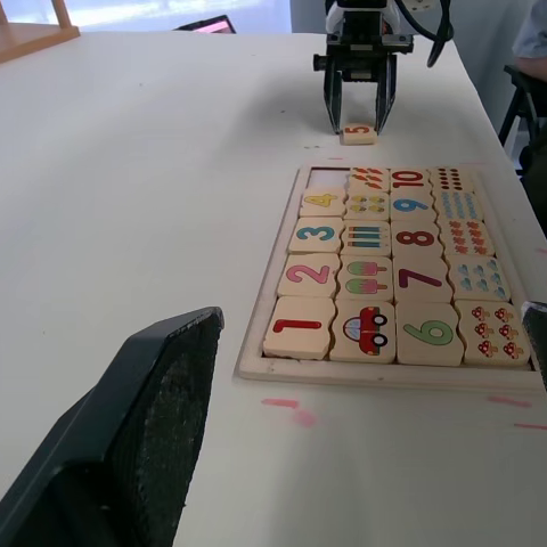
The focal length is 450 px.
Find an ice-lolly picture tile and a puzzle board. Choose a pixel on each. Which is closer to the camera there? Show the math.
Ice-lolly picture tile: pixel (362, 327), depth ≈ 20.2 cm
Puzzle board: pixel (391, 287), depth ≈ 22.3 cm
Comparison: 20.2 < 22.3
Answer: ice-lolly picture tile
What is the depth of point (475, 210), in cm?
28.0
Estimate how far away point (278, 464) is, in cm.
15.7
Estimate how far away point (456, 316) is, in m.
0.207
